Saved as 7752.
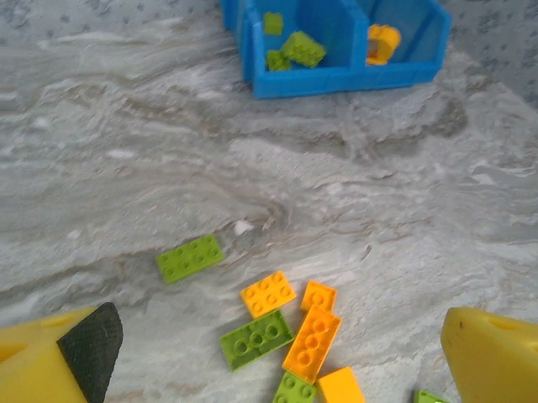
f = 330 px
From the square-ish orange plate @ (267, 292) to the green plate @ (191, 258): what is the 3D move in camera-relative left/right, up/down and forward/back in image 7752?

8.0 centimeters to the left, 3.1 centimeters up, 1.6 centimeters forward.

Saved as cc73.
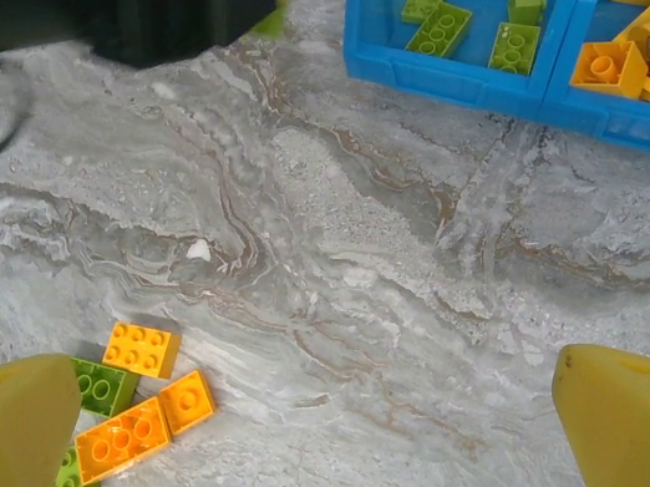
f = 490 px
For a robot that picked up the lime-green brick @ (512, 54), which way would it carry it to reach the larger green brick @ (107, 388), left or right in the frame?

Left.

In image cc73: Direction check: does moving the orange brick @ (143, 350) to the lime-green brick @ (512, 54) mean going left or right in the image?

Right.

